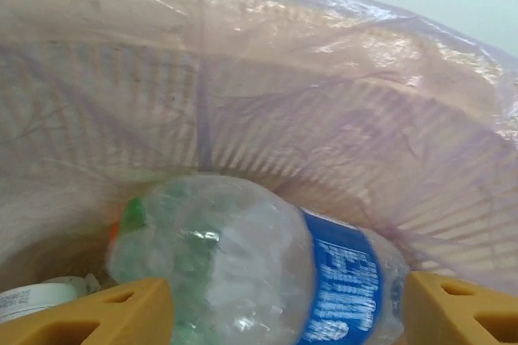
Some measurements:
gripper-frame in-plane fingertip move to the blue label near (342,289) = right: 0.8 inches / down: 1.3 inches
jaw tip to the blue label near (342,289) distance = 2.0 inches
